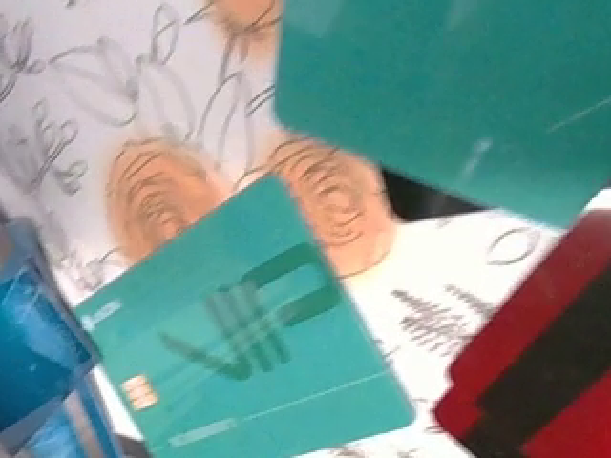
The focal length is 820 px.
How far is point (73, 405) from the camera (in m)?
0.23
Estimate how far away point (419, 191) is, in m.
0.13
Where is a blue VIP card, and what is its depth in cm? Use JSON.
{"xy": [245, 363], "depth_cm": 17.7}
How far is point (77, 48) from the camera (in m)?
0.17
